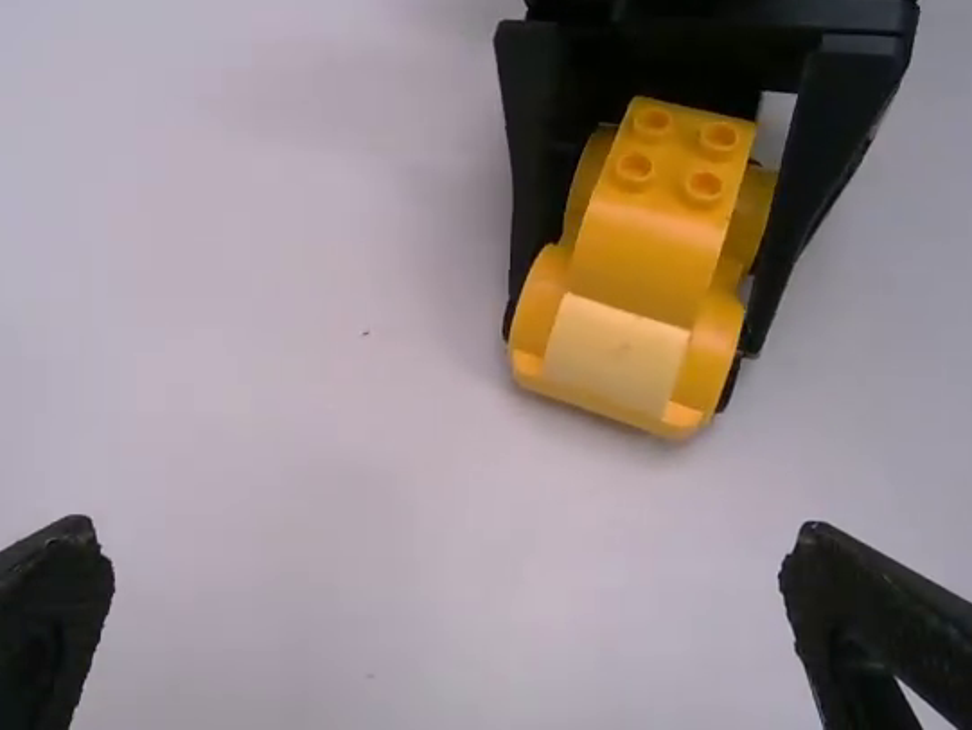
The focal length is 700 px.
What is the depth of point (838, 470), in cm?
18.4
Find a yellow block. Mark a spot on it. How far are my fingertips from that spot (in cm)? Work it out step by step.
Where the fingertips would meet: at (443, 560), depth: about 9.5 cm
Yellow block: at (629, 315), depth: about 17.4 cm
Forward = object depth - fingertip depth = 17.4 - 9.5 = 7.9 cm
Right of the fingertips: about 4.7 cm
Down from the fingertips: about -3.2 cm
Distance = sqrt(forward^2 + right^2 + down^2) = sqrt(7.9^2 + 4.7^2 + (-3.2)^2) = 9.7 cm
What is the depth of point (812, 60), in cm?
16.0
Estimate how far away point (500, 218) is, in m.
0.238
